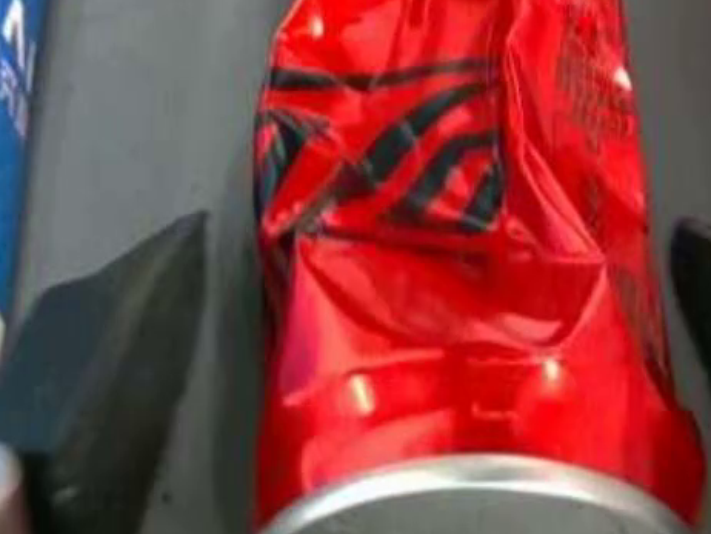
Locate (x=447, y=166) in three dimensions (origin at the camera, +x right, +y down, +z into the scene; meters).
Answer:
(0.011, -0.009, 0.087)

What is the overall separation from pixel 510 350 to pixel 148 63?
0.10 meters

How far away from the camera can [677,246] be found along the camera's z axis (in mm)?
131

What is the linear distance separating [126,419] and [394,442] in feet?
0.14

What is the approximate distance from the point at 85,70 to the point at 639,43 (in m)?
0.12

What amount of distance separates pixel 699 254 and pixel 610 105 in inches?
1.51

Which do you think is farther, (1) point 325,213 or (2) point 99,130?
(2) point 99,130

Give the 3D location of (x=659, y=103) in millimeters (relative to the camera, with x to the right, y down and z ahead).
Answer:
(62, -25, 150)

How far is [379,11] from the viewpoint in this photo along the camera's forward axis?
0.333 ft

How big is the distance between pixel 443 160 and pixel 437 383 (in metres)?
0.02

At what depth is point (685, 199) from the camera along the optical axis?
141 millimetres

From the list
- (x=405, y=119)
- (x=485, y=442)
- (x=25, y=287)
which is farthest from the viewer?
(x=25, y=287)

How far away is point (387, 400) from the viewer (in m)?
0.07

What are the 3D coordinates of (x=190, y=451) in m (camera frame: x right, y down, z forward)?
(-0.026, 0.022, 0.121)

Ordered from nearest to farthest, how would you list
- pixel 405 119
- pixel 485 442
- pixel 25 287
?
pixel 485 442 < pixel 405 119 < pixel 25 287

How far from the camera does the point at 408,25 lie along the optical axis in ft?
0.32

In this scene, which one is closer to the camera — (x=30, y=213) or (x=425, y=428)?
(x=425, y=428)

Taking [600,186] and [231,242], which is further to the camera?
[231,242]

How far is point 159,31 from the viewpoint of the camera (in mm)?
156

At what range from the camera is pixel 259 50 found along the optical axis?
15.5cm

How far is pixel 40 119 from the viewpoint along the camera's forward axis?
147 mm

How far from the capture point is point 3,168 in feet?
0.36
